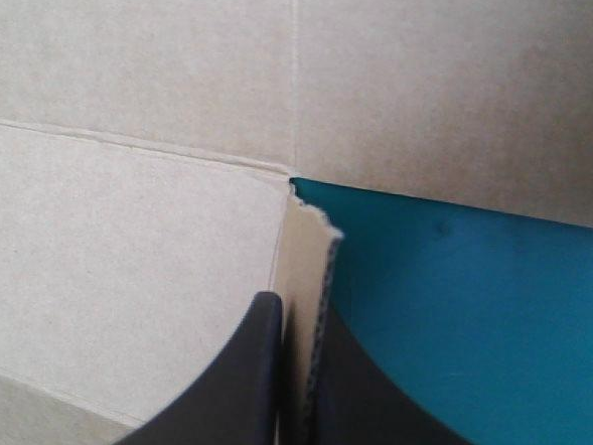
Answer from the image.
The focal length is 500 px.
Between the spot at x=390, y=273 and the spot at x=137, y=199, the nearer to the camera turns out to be the spot at x=390, y=273.
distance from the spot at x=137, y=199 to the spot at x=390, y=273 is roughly 4.0 inches
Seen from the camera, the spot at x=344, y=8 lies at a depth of 5.5 inches.
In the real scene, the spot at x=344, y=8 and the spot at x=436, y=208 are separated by 2.6 inches, point to point.
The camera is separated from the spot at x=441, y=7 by 5.1 inches.
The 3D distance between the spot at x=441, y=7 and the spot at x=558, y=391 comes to 4.8 inches.
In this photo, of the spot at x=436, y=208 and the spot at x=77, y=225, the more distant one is the spot at x=77, y=225.
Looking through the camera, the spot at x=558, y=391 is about 6.4 inches away.
